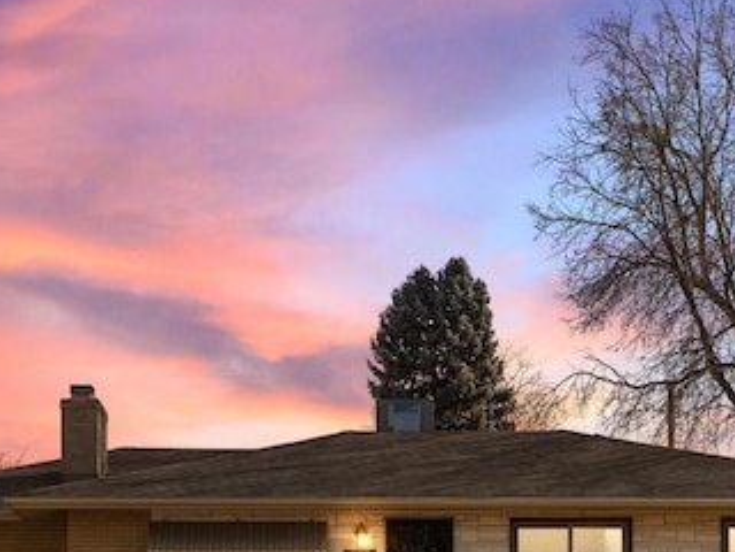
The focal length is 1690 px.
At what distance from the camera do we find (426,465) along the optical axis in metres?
26.1

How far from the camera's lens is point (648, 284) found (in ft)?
118

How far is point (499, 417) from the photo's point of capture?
54706 mm

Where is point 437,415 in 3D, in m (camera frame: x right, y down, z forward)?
(2.24, 4.45, 54.04)

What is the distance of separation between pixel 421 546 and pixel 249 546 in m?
2.68

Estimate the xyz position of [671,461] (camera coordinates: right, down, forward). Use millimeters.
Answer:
(4796, 2916, 26632)

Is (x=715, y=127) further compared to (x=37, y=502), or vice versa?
(x=715, y=127)

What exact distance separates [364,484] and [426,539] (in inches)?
51.9

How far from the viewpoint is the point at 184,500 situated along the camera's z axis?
78.1 ft

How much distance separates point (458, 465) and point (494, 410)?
94.8 ft

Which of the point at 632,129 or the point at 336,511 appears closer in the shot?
the point at 336,511

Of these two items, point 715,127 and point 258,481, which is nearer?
point 258,481

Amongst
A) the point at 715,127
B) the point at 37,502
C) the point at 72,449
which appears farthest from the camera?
the point at 715,127

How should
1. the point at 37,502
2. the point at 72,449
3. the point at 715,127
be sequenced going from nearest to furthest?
1. the point at 37,502
2. the point at 72,449
3. the point at 715,127

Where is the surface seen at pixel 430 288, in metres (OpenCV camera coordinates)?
(2.08, 0.42, 55.85)

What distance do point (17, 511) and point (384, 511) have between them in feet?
17.9

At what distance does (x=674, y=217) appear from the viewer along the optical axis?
35.6 metres

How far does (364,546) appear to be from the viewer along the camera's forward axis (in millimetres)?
24555

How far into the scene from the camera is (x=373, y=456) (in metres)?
26.9

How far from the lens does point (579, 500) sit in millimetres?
24093

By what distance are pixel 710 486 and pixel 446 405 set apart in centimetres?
2970

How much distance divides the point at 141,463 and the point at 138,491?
5.91 metres

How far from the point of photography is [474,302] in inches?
2197
